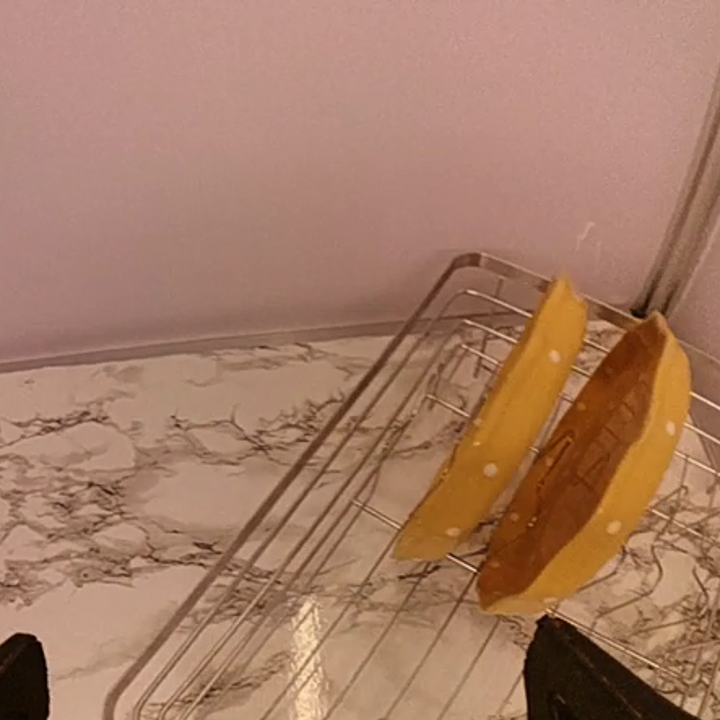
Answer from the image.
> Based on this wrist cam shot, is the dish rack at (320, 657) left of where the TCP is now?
nope
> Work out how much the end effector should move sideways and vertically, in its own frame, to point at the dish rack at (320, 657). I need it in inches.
1.1 right, 8.8 down
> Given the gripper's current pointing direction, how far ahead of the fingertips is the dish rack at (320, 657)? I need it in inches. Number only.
6.6
